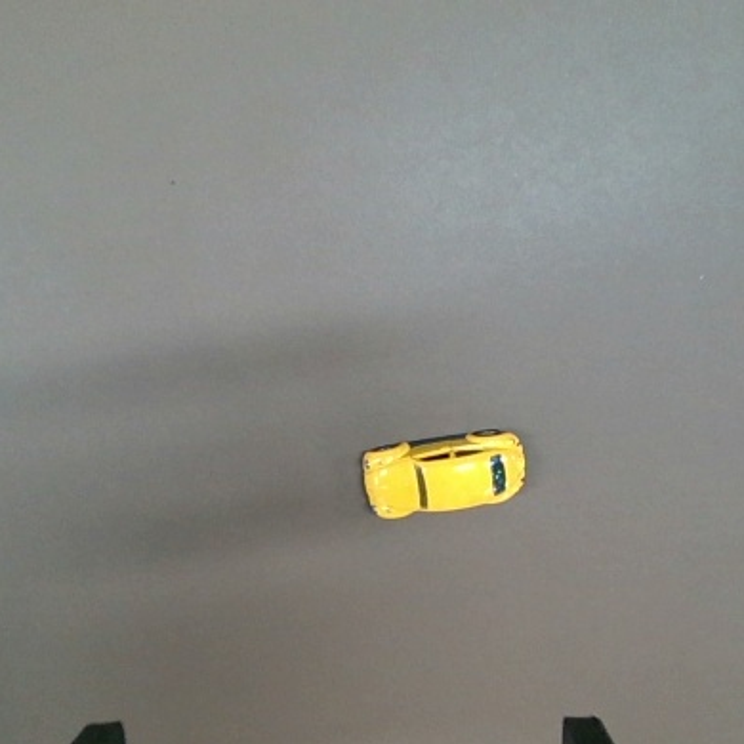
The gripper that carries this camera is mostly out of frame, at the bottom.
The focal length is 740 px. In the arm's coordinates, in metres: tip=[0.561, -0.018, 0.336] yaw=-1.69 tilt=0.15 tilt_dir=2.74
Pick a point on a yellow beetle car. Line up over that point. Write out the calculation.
Yellow beetle car: at (466, 468)
Where the gripper would land: (397, 418)
Offset right in the picture ≈ 0.045 m
Offset up in the picture ≈ -0.027 m
Picture right, in the arm's axes = (cos(yaw), sin(yaw)) = (cos(-1.69), sin(-1.69)) = (-0.119, -0.993)
Picture up, in the arm's axes = (-sin(yaw), cos(yaw)) = (0.993, -0.119)
Move = offset right * picture right + offset up * picture up = 0.045 * (-0.119, -0.993) + (-0.027) * (0.993, -0.119) = (-0.032, -0.041) m
Goal = tip + move = (0.561, -0.018) + (-0.032, -0.041) = (0.529, -0.059) m
Distance to move = sqrt((-0.032)^2 + (-0.041)^2) = 0.052 m
Lined up before the move (within 0.02 m)? 0.052 >= 0.02, so no
